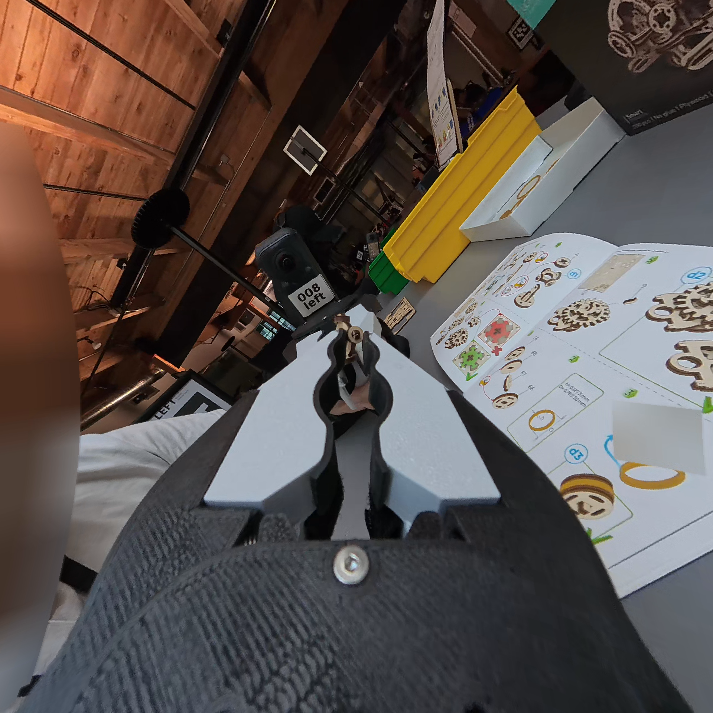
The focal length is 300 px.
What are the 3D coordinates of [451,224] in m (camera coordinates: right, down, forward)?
(0.157, -0.218, 0.492)

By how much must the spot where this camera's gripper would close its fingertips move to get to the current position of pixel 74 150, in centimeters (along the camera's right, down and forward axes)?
(-252.7, -183.6, 252.9)

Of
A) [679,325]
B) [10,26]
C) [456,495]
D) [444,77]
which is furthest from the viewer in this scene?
[10,26]

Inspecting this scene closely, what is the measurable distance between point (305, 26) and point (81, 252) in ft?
13.013

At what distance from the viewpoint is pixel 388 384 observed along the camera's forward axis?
97 millimetres

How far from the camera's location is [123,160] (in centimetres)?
315.6

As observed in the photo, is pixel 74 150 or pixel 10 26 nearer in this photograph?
pixel 10 26

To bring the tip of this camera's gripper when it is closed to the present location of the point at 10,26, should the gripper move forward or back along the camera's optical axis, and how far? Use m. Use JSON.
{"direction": "forward", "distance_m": 1.731}

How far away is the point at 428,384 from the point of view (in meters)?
0.097

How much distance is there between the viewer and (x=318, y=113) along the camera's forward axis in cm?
433.9

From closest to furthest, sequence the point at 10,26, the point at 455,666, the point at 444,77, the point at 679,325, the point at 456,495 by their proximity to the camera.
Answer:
the point at 455,666
the point at 456,495
the point at 679,325
the point at 444,77
the point at 10,26

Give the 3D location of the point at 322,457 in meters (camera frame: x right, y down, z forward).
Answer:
(-0.008, 0.025, 0.073)

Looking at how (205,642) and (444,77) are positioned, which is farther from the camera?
(444,77)

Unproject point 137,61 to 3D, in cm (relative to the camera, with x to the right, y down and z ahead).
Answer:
(-193.4, -261.0, 264.3)

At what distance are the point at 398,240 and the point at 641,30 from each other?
1.045ft

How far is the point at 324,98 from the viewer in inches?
167.80

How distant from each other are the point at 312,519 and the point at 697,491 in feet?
0.768

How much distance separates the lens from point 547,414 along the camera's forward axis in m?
0.161

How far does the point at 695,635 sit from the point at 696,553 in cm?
2.1

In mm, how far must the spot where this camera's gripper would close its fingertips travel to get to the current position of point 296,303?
156

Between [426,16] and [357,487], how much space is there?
7.202m

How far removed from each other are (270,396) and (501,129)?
21.72 inches

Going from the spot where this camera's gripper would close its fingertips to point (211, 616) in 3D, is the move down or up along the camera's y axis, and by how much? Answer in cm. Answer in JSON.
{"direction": "down", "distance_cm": 5.2}

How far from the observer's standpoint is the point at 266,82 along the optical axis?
4126 mm

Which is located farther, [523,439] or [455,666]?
[523,439]

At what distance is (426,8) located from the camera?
464.6 centimetres

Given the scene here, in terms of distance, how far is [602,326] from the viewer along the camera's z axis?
167 millimetres
